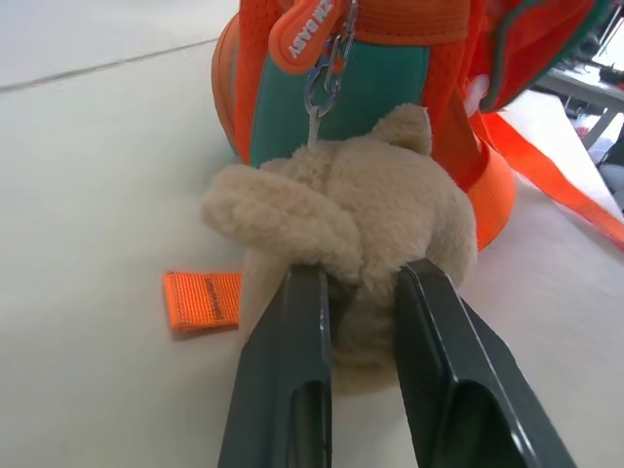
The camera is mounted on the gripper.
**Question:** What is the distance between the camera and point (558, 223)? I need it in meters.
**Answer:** around 0.281 meters

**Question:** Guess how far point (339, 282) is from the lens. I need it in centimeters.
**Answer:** around 8.1 centimeters

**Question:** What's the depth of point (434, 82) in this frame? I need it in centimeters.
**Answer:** around 12.7 centimeters

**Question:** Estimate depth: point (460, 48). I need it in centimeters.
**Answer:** around 12.4 centimeters

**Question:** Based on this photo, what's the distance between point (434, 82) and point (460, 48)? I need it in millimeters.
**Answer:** around 13 millimeters

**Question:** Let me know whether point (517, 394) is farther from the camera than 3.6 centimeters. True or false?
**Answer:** true

